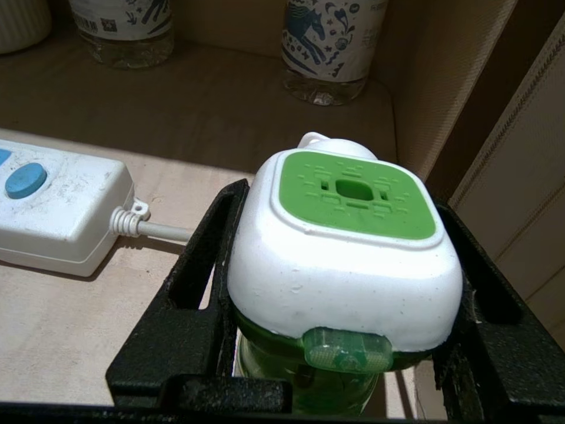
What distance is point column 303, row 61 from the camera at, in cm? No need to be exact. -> 26 cm.
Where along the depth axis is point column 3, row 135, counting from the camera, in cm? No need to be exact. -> 22 cm.
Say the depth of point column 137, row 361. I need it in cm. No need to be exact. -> 6 cm.
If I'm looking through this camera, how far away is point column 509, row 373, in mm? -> 62 mm.
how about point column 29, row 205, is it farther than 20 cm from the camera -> No.
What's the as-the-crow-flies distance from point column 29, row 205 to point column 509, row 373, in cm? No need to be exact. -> 17 cm.
